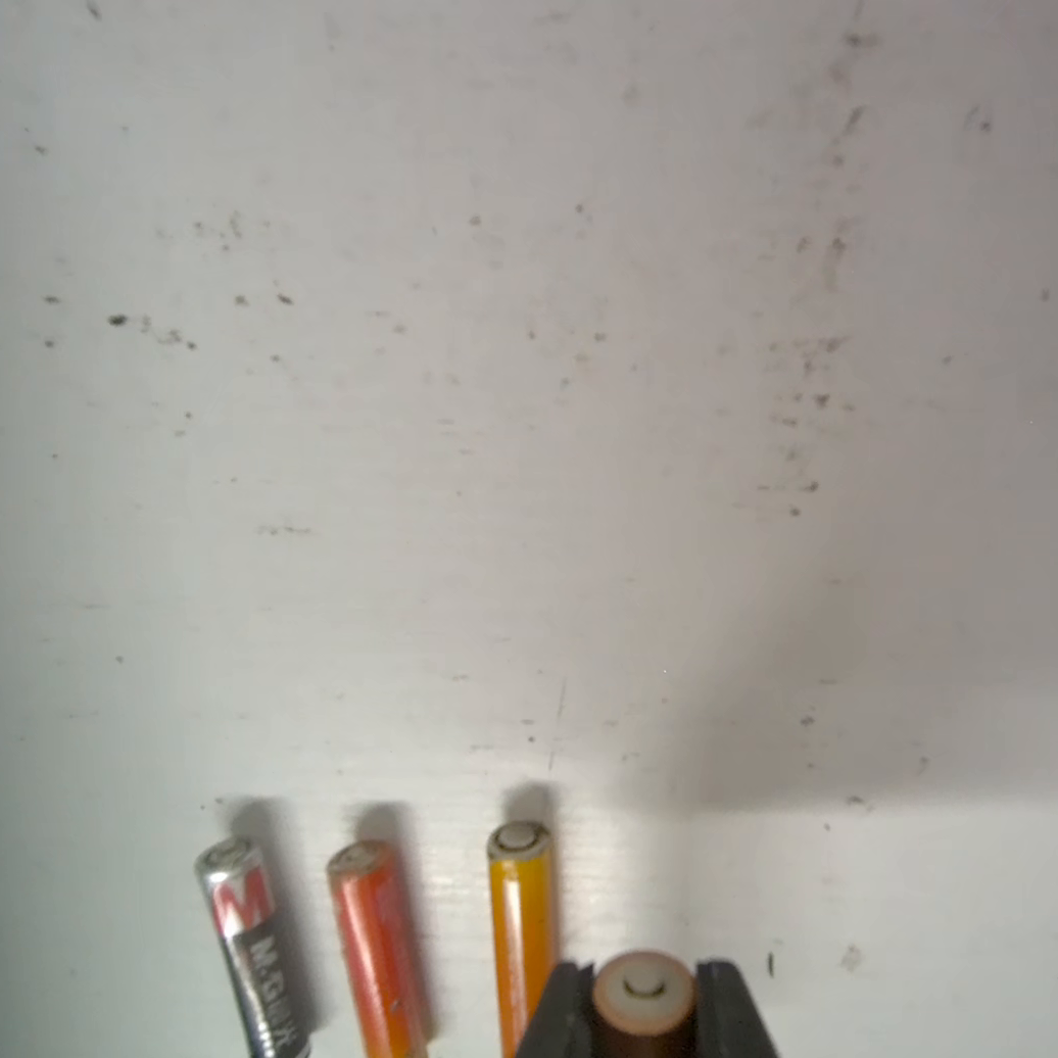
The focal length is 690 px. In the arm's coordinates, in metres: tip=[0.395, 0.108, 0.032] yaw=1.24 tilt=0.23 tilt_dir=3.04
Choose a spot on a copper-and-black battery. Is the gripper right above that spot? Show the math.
Copper-and-black battery: pixel (641, 1051)
Where the gripper would land: (628, 1003)
Gap right in the picture ≈ 0.003 m
Gap up in the picture ≈ 0.007 m (as if seen from straight overhead; perspective puts the point's pixel below the landing spot)
Picture right, in the arm's axes = (cos(yaw), sin(yaw)) = (cos(1.24), sin(1.24)) = (0.325, 0.946)
Picture up, in the arm's axes = (-sin(yaw), cos(yaw)) = (-0.946, 0.325)
Move = gap right × picture right + gap up × picture up = 0.003 × (0.325, 0.946) + 0.007 × (-0.946, 0.325) = (-0.006, 0.005) m
New position = tip + move = (0.395, 0.108) + (-0.006, 0.005) = (0.389, 0.113) m
Distance to move = √((-0.006)² + 0.005²) = 0.008 m
Lined up (within 0.02 m)? 0.008 < 0.02, so yes
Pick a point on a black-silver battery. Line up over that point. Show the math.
Black-silver battery: pixel (256, 956)
Where the gripper would land: (628, 1003)
Gap right in the picture ≈ -0.065 m
Gap up in the picture ≈ -0.011 m (as if seen from straight overhead; perspective puts the point's pixel above the landing spot)
Picture right, in the arm's axes = (cos(yaw), sin(yaw)) = (cos(1.24), sin(1.24)) = (0.325, 0.946)
Picture up, in the arm's axes = (-sin(yaw), cos(yaw)) = (-0.946, 0.325)
Move = gap right × picture right + gap up × picture up = -0.065 × (0.325, 0.946) + (-0.011) × (-0.946, 0.325) = (-0.011, -0.065) m
New position = tip + move = (0.395, 0.108) + (-0.011, -0.065) = (0.384, 0.043) m
Distance to move = √((-0.011)² + (-0.065)²) = 0.066 m
Lined up before moving (within 0.02 m)? 0.066 ≥ 0.02, so no
